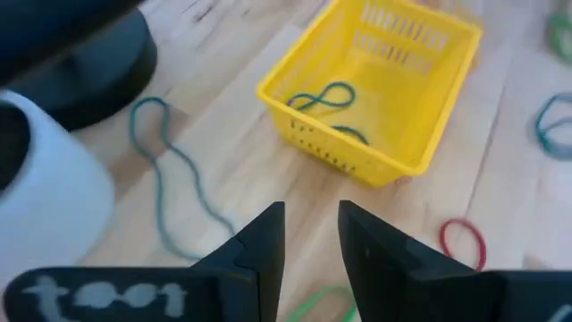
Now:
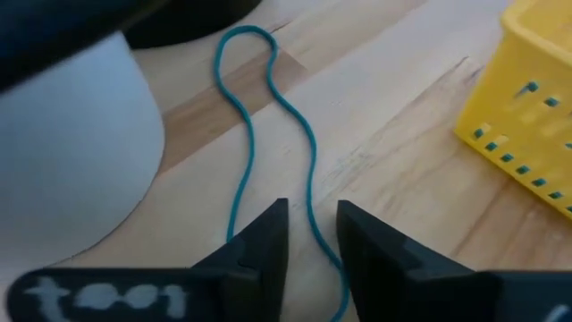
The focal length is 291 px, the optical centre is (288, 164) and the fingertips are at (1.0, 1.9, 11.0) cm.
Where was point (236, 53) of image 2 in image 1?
[143, 117]
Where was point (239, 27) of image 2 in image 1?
[141, 99]
